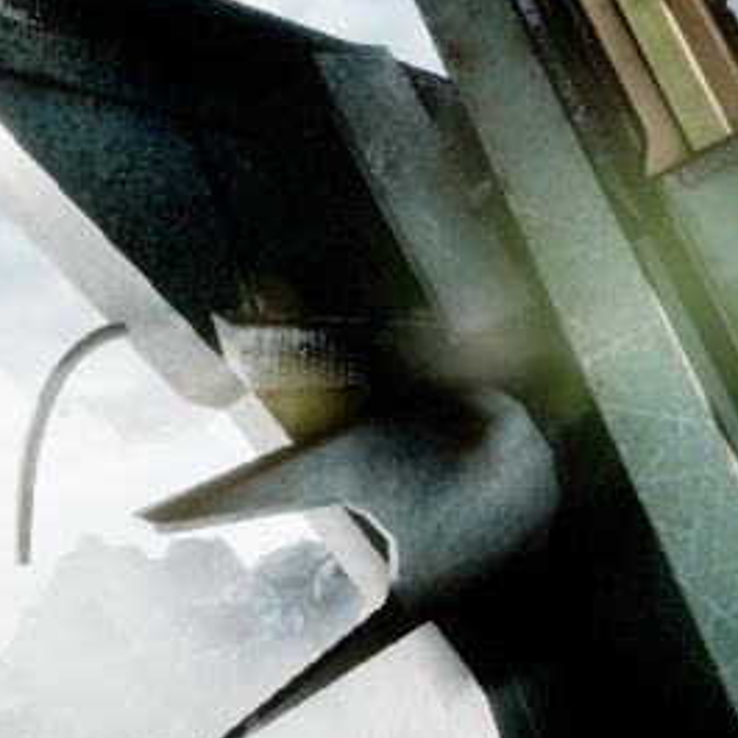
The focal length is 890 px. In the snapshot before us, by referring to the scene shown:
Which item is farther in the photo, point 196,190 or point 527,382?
point 527,382

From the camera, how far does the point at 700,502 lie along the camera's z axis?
122cm

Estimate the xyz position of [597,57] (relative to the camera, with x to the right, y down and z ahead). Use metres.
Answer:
(0.31, -0.42, 1.19)

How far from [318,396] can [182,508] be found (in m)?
0.35

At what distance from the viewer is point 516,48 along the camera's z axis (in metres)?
1.43

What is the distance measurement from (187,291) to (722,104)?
32.2 inches

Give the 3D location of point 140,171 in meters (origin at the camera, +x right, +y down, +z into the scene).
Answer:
(-0.37, -0.32, 1.46)

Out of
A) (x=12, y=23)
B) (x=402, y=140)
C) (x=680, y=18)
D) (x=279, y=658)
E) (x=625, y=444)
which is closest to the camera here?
(x=680, y=18)

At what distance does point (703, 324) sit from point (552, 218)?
80 centimetres

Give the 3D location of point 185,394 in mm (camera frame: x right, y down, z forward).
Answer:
(-303, 40, 1475)

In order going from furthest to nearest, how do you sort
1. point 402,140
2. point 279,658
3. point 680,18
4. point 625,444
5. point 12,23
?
point 279,658, point 402,140, point 12,23, point 625,444, point 680,18

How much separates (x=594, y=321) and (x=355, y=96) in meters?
0.67

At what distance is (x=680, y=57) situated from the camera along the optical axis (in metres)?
1.14

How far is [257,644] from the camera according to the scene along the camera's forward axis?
1661cm

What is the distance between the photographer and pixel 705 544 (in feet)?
3.97

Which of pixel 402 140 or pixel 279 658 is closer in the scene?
pixel 402 140

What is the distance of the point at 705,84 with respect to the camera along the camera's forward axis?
1129 millimetres

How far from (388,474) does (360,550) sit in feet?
0.64

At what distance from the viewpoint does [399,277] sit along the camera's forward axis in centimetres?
184

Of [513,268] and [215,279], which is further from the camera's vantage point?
[513,268]

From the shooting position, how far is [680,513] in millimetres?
1231

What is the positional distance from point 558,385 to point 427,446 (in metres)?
0.43

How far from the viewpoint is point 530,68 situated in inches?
55.6
